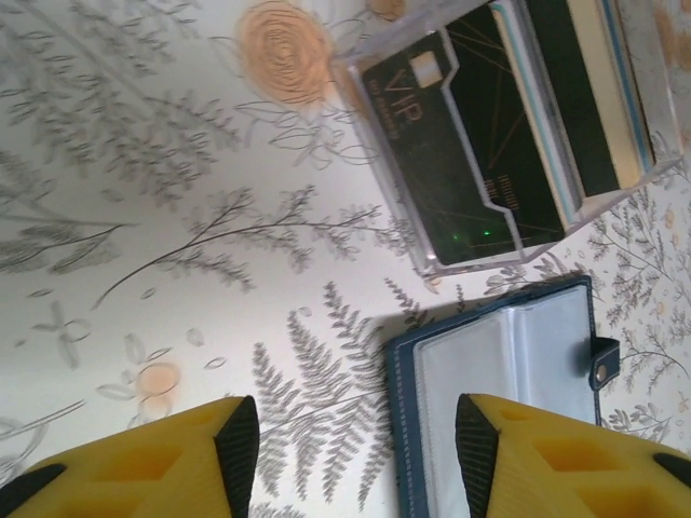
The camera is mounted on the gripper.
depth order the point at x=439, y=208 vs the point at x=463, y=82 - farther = the point at x=439, y=208
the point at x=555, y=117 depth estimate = 6.2 inches
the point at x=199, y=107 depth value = 5.8 inches
